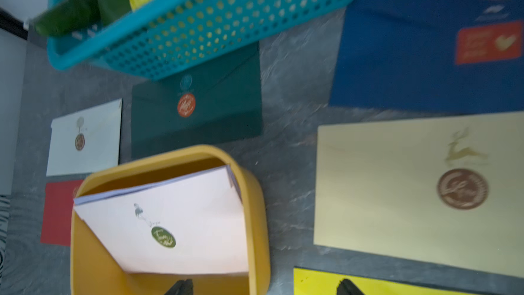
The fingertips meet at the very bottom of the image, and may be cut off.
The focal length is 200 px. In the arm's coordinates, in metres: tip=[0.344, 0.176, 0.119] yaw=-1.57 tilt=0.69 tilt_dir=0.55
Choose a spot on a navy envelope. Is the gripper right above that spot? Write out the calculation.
Navy envelope: at (398, 69)
Where the gripper would land: (309, 243)
Gap right in the picture ≈ 0.082 m
Gap up in the picture ≈ 0.148 m
Picture right, in the arm's axes = (cos(yaw), sin(yaw)) = (cos(-1.57), sin(-1.57)) = (0.001, -1.000)
Picture up, in the arm's axes = (-sin(yaw), cos(yaw)) = (1.000, 0.001)
Move = gap right * picture right + gap up * picture up = 0.082 * (0.001, -1.000) + 0.148 * (1.000, 0.001) = (0.148, -0.082) m
Target = tip + move = (0.344, 0.176) + (0.148, -0.082) = (0.492, 0.094) m
Distance to move = sqrt(0.148^2 + (-0.082)^2) = 0.169 m
Lined up (within 0.02 m)? 0.169 >= 0.02, so no
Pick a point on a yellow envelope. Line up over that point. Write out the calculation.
Yellow envelope: at (438, 190)
Where the gripper would land: (309, 243)
Gap right in the picture ≈ 0.104 m
Gap up in the picture ≈ 0.047 m
Picture right, in the arm's axes = (cos(yaw), sin(yaw)) = (cos(-1.57), sin(-1.57)) = (0.001, -1.000)
Picture up, in the arm's axes = (-sin(yaw), cos(yaw)) = (1.000, 0.001)
Move = gap right * picture right + gap up * picture up = 0.104 * (0.001, -1.000) + 0.047 * (1.000, 0.001) = (0.047, -0.104) m
Target = tip + move = (0.344, 0.176) + (0.047, -0.104) = (0.391, 0.072) m
Distance to move = sqrt(0.047^2 + (-0.104)^2) = 0.114 m
Lined up already (within 0.02 m)? 0.114 >= 0.02, so no
